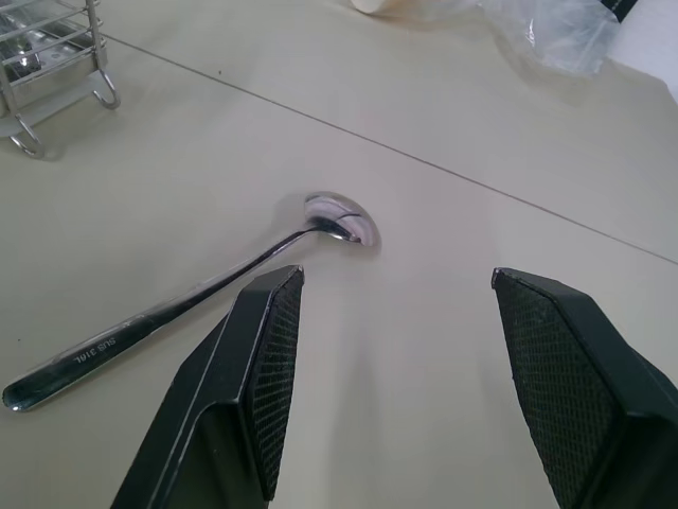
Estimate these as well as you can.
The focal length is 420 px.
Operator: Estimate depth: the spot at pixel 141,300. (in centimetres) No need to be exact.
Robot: 17
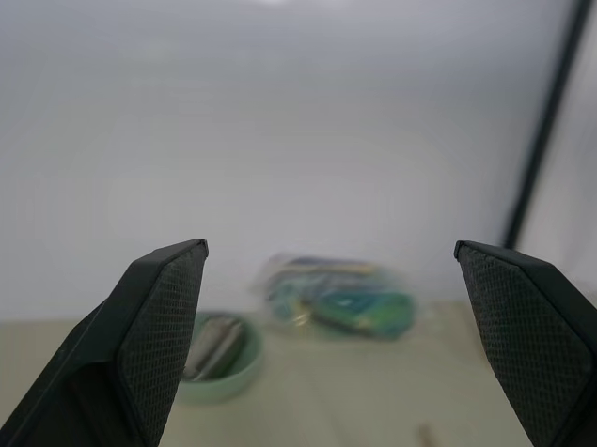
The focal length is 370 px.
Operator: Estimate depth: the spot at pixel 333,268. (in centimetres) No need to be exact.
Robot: 59
